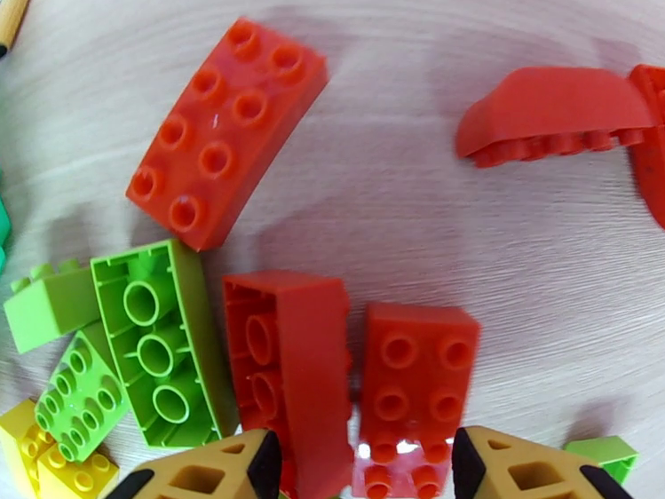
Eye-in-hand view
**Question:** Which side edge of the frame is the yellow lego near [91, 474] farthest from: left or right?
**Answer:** Right

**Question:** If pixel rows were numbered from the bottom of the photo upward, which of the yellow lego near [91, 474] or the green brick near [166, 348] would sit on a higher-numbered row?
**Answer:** The green brick

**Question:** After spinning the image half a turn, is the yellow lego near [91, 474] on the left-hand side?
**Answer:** No

